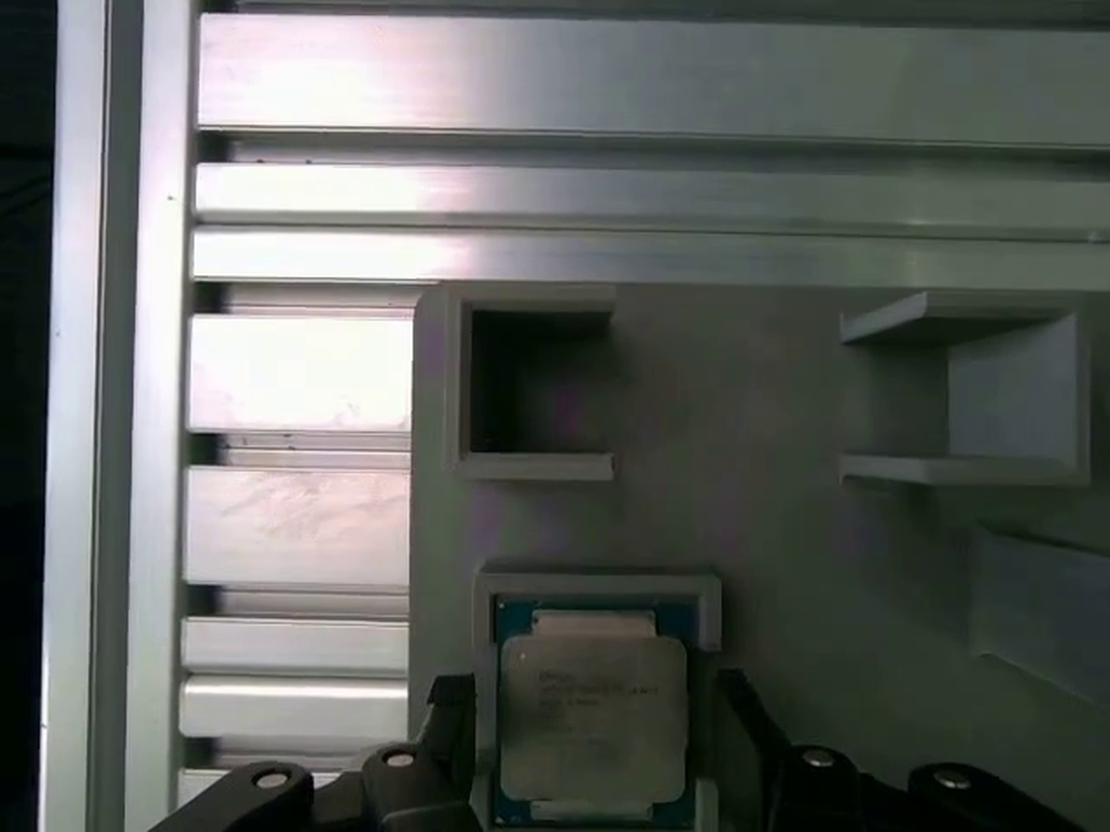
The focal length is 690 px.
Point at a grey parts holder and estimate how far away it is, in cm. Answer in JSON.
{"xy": [973, 377], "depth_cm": 16.1}
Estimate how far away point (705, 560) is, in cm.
17.2
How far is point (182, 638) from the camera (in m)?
0.180
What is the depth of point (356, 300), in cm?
18.2
